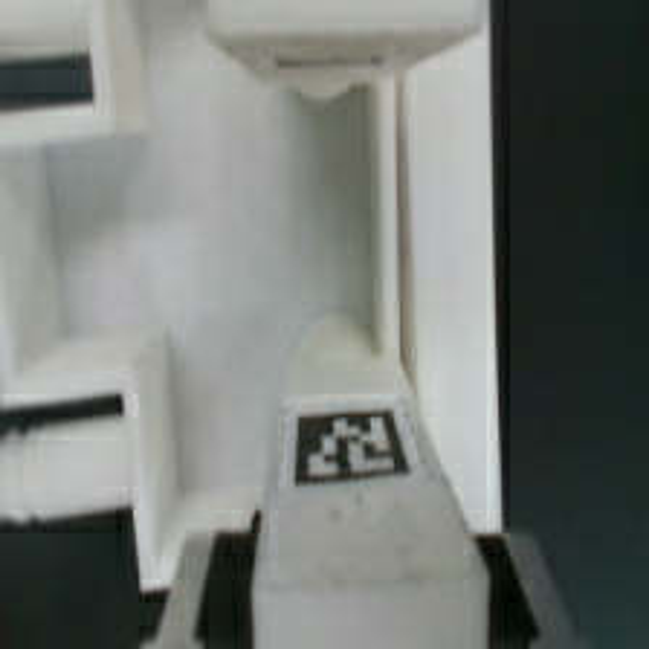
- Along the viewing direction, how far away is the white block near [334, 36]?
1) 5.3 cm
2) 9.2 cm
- 1
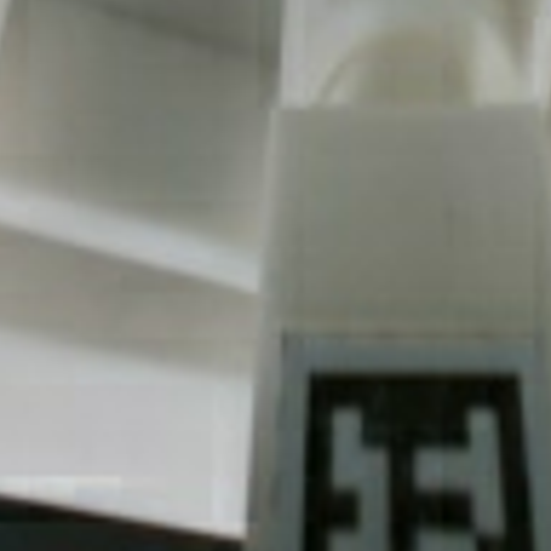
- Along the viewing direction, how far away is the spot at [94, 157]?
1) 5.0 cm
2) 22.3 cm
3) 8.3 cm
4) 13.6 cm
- 4
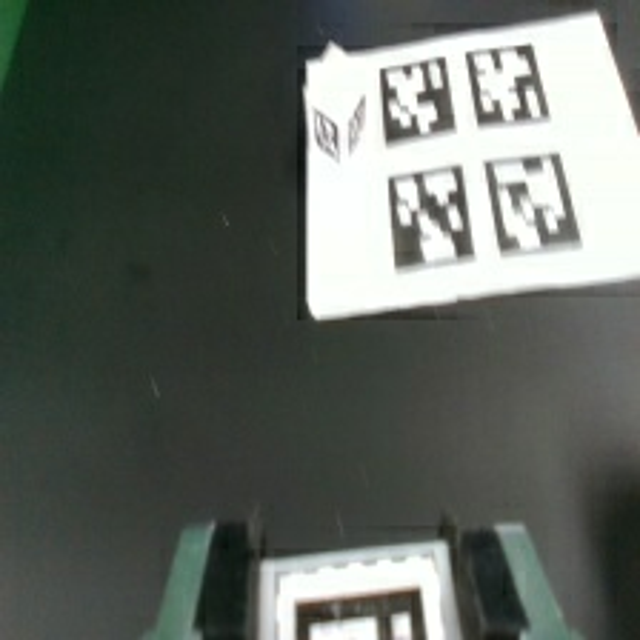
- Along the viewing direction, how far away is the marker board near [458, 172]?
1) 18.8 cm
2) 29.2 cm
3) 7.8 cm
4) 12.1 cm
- 2
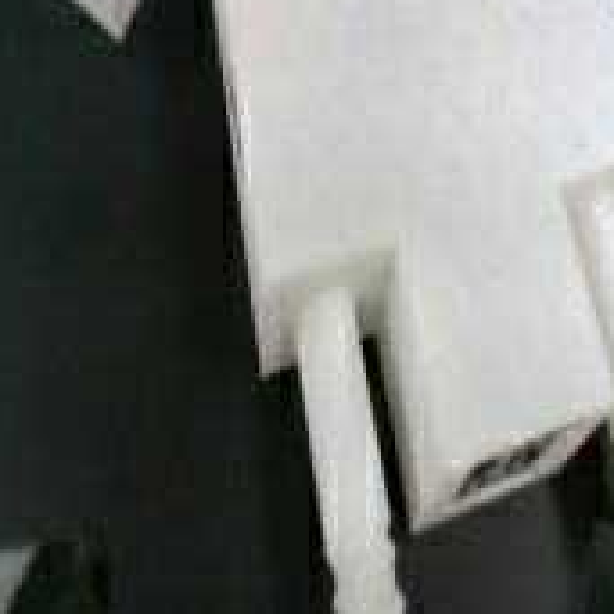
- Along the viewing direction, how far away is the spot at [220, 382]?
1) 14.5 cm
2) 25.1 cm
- 1
